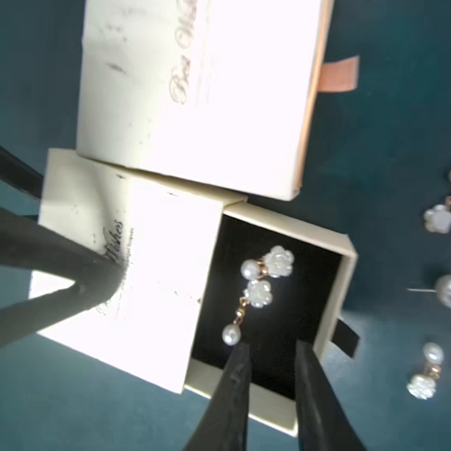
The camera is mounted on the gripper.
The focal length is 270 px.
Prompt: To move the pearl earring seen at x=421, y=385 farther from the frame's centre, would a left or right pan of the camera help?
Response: left

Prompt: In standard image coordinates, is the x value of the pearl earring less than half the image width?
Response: no

